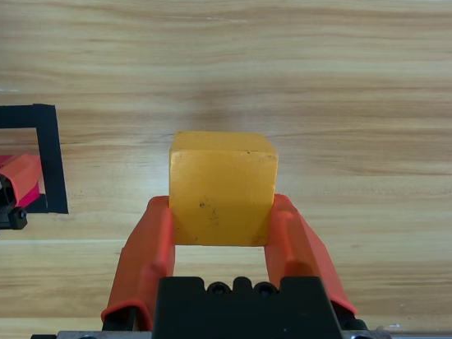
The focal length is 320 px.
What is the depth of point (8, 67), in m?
0.275
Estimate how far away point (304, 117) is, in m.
0.286
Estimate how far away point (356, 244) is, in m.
0.320
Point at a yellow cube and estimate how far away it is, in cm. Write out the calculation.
Position in the image: (223, 173)
Edges: (170, 187), (274, 190)
Span in the image = √((274 - 170)² + (190 - 187)²) = 104 px
Physical span ≈ 4.0 cm
Distance from the camera = focal length · physical span / span in the image = 320 · 4.0 / 104 = 12.3 cm
